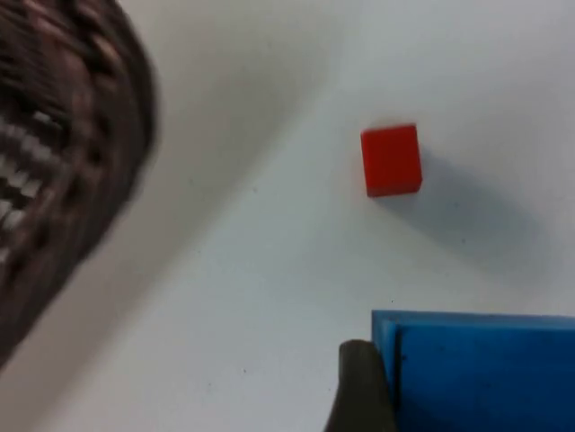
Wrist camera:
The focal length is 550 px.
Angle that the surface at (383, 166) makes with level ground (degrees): 9
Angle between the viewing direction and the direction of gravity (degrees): 11
